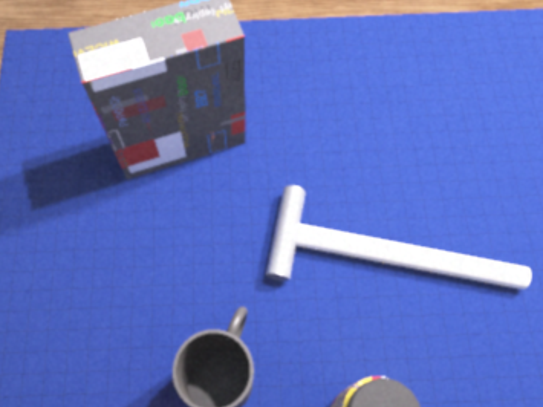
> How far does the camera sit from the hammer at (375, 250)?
About 64.7 cm.
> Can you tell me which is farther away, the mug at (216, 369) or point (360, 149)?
Point (360, 149).
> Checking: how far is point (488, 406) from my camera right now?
About 60.9 cm.
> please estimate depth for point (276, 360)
About 61.9 cm.
